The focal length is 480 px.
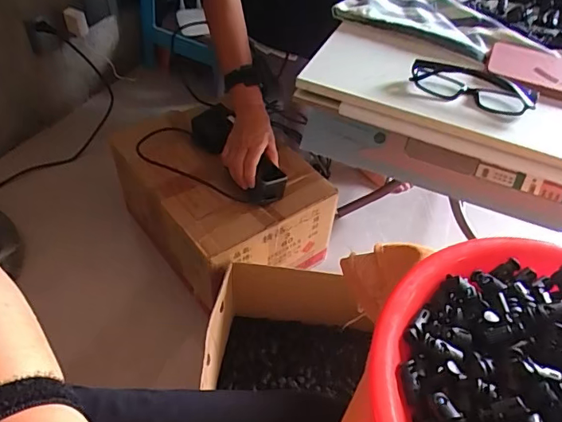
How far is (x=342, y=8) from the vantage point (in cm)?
66.3

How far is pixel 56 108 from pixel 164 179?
22.95 inches

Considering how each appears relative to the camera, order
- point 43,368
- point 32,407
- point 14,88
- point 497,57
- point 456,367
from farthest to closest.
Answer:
point 14,88 → point 497,57 → point 456,367 → point 43,368 → point 32,407

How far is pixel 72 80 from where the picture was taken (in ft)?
3.947

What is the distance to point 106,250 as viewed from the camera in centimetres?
116.9

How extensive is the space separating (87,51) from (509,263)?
43.37 inches

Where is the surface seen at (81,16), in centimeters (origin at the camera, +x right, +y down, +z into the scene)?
(-45.8, -44.7, 110.2)

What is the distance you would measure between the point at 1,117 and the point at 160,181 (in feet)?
1.652

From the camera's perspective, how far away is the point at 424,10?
65.7cm

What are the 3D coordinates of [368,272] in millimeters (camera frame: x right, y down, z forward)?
(84, 59, 460)

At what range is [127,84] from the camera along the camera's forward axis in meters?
1.334

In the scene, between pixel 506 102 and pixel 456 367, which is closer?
pixel 456 367

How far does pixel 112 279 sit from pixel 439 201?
813mm

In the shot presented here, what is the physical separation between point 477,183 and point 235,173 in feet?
1.341

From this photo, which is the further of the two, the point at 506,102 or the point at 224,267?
the point at 224,267

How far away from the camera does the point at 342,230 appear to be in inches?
44.68

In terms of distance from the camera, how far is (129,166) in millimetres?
883

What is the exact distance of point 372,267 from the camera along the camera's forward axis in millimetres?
459

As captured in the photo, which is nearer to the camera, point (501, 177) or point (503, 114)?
point (503, 114)

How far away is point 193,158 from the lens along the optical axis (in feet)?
2.981

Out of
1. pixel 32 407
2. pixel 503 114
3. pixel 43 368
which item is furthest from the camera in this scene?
pixel 503 114

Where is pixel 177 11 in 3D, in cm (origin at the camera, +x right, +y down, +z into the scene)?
(-29.7, -57.4, 138.1)

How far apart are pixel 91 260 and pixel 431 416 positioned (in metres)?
1.042
